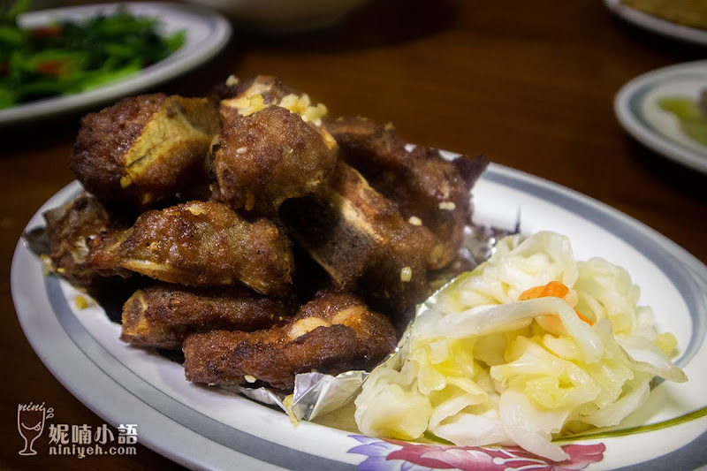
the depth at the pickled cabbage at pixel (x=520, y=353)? The camera is 0.239 metres from the pickled cabbage at pixel (x=520, y=353).
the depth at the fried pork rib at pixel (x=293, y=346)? The camera is 0.232 metres from the fried pork rib at pixel (x=293, y=346).
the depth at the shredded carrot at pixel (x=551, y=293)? The camera is 0.253 metres from the shredded carrot at pixel (x=551, y=293).
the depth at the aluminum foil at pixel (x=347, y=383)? The camera is 0.229 metres from the aluminum foil at pixel (x=347, y=383).
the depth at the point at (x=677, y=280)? The camera is 0.272 metres from the point at (x=677, y=280).
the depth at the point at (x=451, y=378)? The camera is 0.237 metres from the point at (x=451, y=378).
